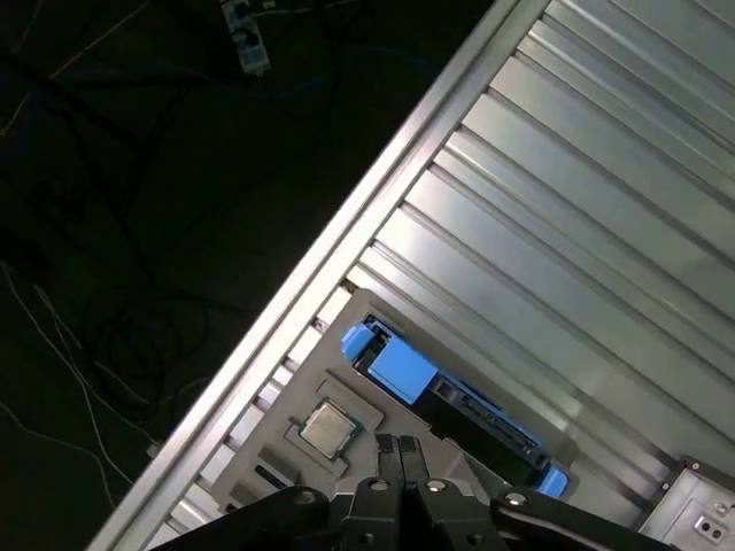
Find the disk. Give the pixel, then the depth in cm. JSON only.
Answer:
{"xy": [449, 401], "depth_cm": 21.2}

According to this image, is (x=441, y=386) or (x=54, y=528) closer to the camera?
(x=441, y=386)

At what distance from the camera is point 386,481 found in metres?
0.113

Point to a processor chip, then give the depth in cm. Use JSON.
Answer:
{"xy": [327, 427], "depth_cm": 34.6}

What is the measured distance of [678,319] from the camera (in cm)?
36.5

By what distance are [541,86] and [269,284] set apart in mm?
952

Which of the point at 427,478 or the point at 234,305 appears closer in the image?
the point at 427,478

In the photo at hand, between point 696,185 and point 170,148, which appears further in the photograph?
point 170,148

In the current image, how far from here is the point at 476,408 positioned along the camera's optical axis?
213 millimetres

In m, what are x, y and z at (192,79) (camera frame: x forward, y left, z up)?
(1.151, 0.448, 0.516)

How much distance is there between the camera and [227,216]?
4.021 ft

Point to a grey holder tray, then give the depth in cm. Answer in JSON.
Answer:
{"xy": [345, 310], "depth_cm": 36.4}

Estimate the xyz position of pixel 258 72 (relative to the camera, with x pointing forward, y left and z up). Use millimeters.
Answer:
(1236, 298, 572)

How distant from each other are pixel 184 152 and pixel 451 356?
1.115 m

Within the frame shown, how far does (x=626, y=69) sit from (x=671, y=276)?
0.176 metres

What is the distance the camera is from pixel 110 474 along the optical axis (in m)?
1.212

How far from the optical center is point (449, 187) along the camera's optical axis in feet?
1.223

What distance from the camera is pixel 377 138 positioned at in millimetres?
1235

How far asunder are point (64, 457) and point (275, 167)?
974mm

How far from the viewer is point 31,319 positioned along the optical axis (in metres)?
1.232
